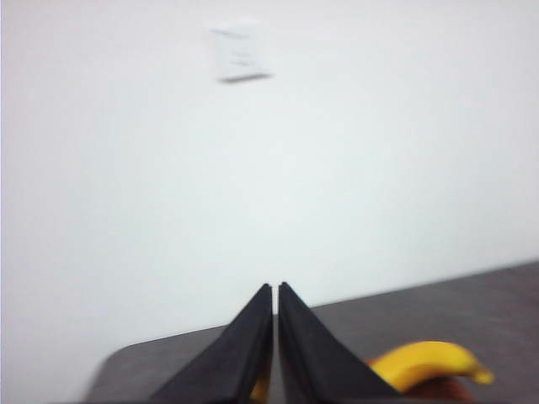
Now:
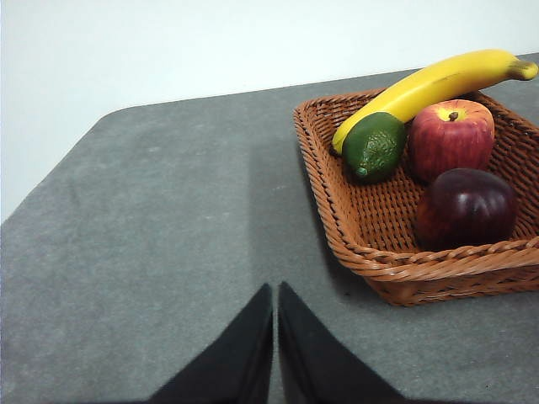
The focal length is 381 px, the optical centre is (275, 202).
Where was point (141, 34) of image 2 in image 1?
[132, 288]
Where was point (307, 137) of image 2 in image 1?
out of view
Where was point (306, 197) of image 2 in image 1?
out of view
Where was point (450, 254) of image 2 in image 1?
out of view
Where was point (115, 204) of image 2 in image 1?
out of view
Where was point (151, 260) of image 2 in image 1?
out of view
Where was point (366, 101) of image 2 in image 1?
hidden
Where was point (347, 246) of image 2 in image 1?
out of view
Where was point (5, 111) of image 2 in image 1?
out of view
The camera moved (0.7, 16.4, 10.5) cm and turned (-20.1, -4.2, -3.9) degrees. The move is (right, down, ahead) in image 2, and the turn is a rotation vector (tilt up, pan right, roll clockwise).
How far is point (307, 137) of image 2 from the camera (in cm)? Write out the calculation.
Match in image 1: out of view, so can't triangulate
Depth by eye ≈ 35.6 cm
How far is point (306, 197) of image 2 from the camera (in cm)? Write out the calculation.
Match in image 1: out of view, so can't triangulate
Depth by eye ≈ 38.1 cm
